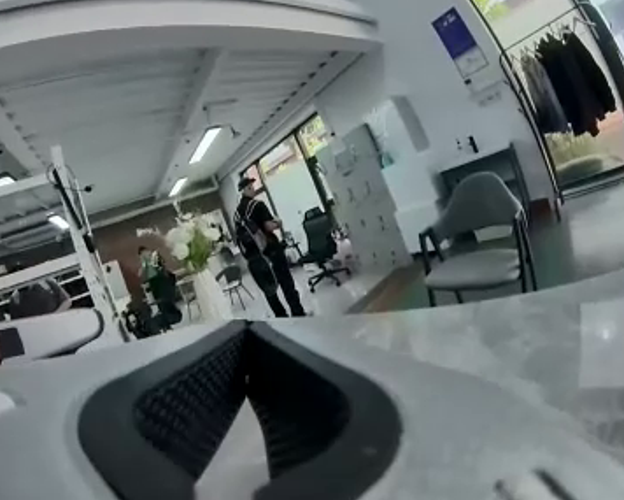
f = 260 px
### What's the camera's distance to the spot at (214, 113) (meters)?
Around 3.23 m.

### Report the depth value at the spot at (419, 262). I need it in meters.
Around 3.17 m.

### how far away is the spot at (337, 318) from the camera in this shot
I need it in meters.
Around 0.67 m.

